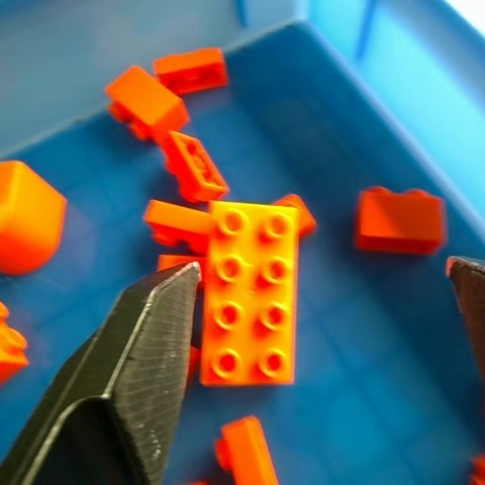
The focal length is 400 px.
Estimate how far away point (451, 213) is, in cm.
16.0
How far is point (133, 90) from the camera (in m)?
0.172
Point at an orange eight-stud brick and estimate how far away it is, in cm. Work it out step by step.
Pixel: (250, 293)
Opposite edges: (246, 385), (253, 204)
Size in the image = sqrt((253 - 246)**2 + (385 - 204)**2) = 181 px
Real size ~ 6.3 cm
Depth = focal length * real size / size in the image = 400 * 6.3 / 181 = 13.9 cm
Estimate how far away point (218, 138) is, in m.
0.179
